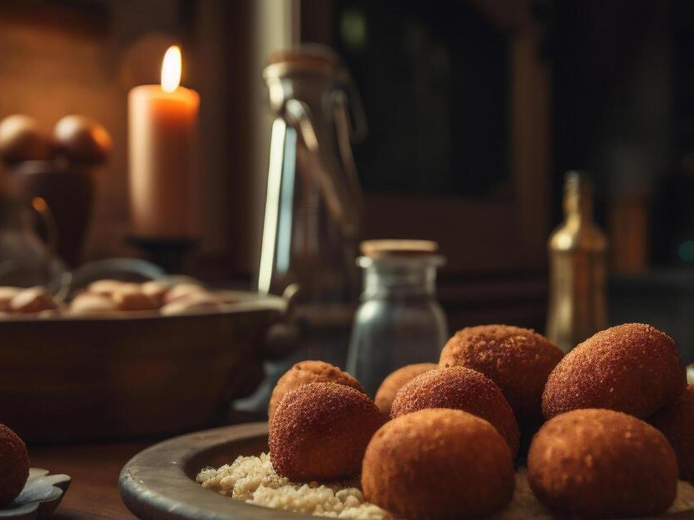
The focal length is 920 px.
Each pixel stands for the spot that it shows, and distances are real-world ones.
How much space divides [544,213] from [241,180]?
108 cm

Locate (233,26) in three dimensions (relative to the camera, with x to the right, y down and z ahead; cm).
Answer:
(-23, -47, 186)

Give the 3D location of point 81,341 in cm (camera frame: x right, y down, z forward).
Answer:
(-21, 6, 72)

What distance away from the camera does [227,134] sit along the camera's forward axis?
1.86 meters

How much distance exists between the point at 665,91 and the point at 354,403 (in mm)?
3282

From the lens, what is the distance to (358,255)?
5.14ft

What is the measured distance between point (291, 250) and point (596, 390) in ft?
1.93

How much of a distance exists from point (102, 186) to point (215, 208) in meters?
0.30

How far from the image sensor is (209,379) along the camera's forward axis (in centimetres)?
79

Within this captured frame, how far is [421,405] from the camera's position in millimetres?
450

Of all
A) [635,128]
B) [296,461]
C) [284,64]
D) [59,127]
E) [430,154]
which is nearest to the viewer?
[296,461]

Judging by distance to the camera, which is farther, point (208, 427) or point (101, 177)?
point (101, 177)

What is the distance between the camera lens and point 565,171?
3.75 metres

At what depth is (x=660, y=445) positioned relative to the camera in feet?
1.29

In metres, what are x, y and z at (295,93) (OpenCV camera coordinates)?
(-0.06, -0.19, 1.03)

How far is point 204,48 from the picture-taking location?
181cm

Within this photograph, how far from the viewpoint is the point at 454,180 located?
2.37m

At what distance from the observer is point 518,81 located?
8.10 feet

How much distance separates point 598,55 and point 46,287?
297 cm

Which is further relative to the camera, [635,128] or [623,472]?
[635,128]

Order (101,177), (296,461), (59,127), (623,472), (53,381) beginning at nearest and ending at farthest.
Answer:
(623,472) < (296,461) < (53,381) < (59,127) < (101,177)

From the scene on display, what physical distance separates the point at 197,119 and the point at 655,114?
7.37 feet

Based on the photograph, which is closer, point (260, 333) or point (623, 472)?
point (623, 472)
